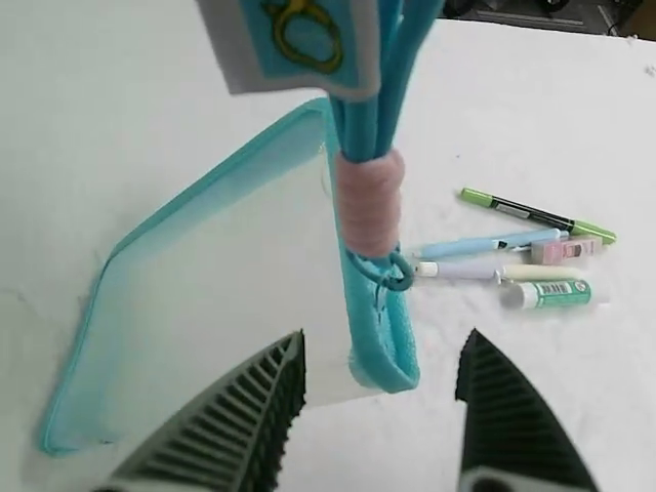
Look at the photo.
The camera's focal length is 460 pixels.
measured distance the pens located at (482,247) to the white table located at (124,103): 31.5 cm
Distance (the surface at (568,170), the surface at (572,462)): 39.9 cm
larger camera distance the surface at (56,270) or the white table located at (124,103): the white table located at (124,103)
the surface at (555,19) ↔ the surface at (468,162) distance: 165.8 cm
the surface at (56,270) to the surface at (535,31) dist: 53.2 cm
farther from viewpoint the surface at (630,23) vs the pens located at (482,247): the surface at (630,23)
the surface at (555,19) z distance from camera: 170.4 cm
